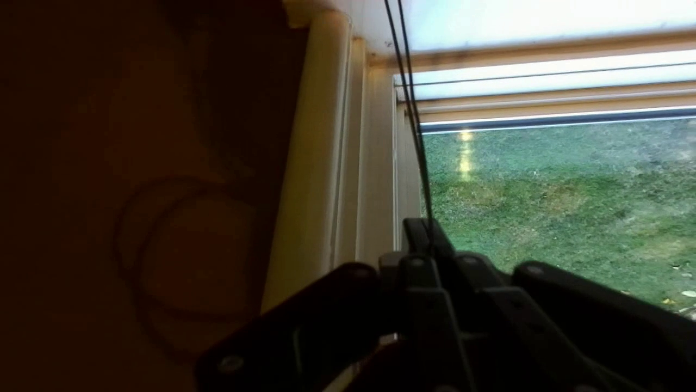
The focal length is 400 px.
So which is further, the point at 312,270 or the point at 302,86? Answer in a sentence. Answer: Between the point at 312,270 and the point at 302,86, the more distant from the lens is the point at 302,86.
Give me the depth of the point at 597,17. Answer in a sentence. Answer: Looking through the camera, the point at 597,17 is about 42.5 cm away.
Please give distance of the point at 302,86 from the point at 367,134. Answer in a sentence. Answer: distance from the point at 302,86 to the point at 367,134 is roughly 8.2 cm
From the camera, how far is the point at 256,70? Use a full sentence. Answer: The camera's distance to the point at 256,70 comes out to 43.1 cm.
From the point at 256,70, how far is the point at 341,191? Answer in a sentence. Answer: A straight line from the point at 256,70 to the point at 341,191 would be 19.1 cm long.
